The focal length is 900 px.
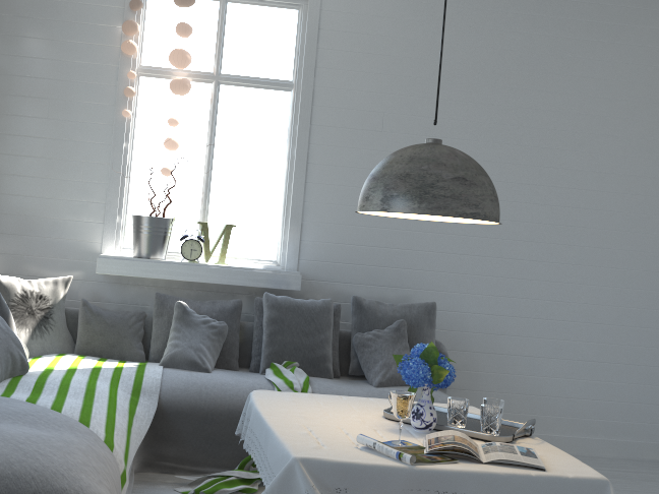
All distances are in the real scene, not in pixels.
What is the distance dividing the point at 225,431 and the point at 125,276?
1.77 m

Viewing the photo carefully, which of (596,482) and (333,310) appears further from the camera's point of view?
(333,310)

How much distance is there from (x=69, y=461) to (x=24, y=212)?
349 cm

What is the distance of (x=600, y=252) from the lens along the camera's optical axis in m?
7.27

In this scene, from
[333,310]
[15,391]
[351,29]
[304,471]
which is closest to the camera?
[304,471]

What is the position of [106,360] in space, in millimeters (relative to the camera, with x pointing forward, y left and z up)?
(5999, 1499, -763)

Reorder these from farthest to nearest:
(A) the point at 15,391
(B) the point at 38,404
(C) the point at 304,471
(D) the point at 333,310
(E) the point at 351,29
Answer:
(E) the point at 351,29 > (D) the point at 333,310 > (A) the point at 15,391 > (B) the point at 38,404 > (C) the point at 304,471

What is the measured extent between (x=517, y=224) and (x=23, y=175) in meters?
3.79

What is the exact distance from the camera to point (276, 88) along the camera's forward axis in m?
6.89

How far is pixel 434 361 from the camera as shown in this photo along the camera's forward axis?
3.74 meters

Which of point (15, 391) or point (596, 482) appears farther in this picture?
point (15, 391)

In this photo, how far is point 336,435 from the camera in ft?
11.6

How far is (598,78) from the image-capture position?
7246 mm

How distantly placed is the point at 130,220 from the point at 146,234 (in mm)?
368

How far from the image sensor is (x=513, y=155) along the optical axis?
714 cm

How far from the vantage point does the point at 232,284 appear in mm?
6512

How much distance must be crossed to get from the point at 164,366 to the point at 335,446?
279 cm

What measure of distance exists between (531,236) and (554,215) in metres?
0.25

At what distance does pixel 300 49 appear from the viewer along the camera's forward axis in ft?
22.6

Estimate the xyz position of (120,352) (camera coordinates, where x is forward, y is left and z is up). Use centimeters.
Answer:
(614, 144, -72)

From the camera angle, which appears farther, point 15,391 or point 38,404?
point 15,391

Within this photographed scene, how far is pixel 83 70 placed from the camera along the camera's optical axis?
6595mm

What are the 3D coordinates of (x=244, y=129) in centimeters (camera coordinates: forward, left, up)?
(687, 65, 90)
